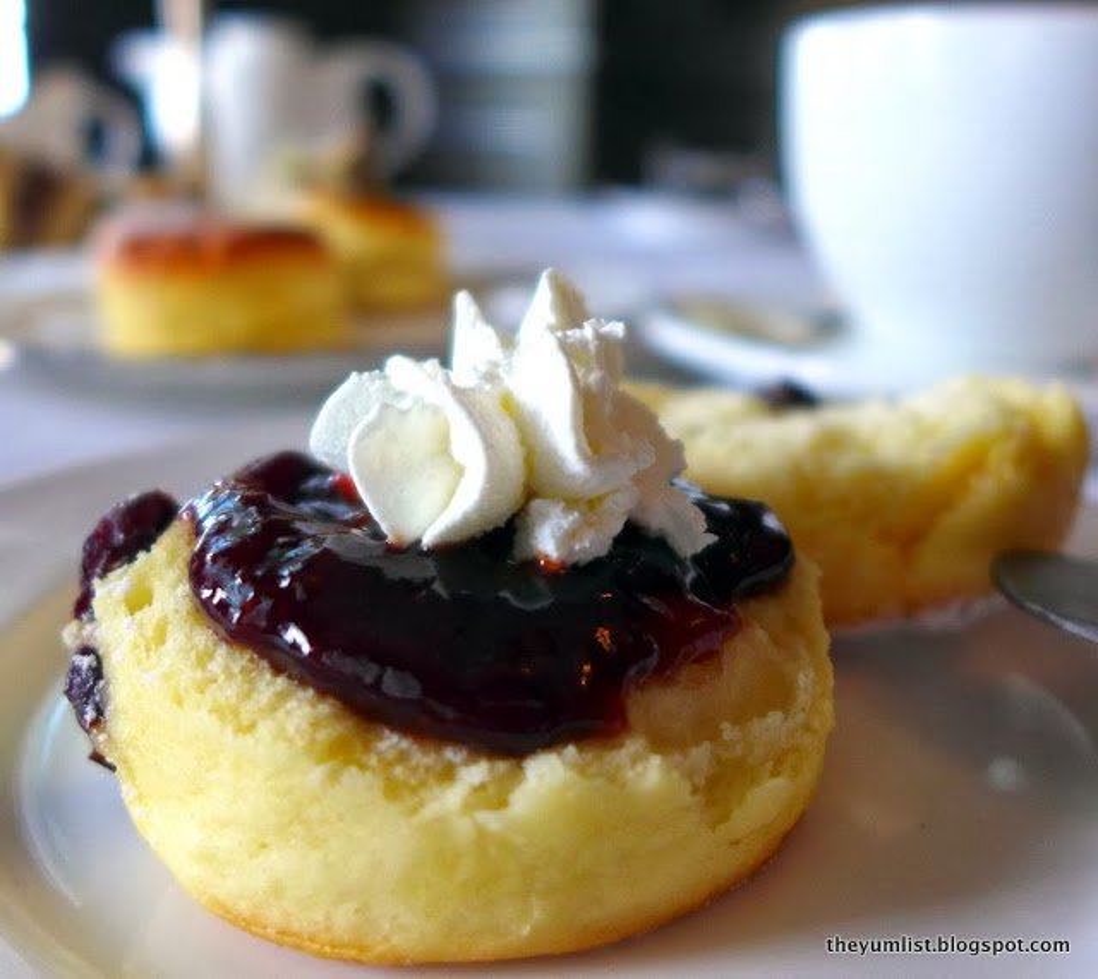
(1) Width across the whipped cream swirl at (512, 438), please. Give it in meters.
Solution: Roughly 0.033 meters
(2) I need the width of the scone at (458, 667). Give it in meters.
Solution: Roughly 0.054 meters
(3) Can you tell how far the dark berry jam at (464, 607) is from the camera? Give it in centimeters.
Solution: Roughly 15.1 centimeters
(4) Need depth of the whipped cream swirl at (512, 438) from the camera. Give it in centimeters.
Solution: Roughly 16.4 centimeters
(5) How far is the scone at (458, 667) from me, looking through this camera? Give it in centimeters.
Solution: Roughly 14.7 centimeters
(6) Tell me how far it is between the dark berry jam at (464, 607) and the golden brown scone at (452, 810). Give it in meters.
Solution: Roughly 0.016 meters
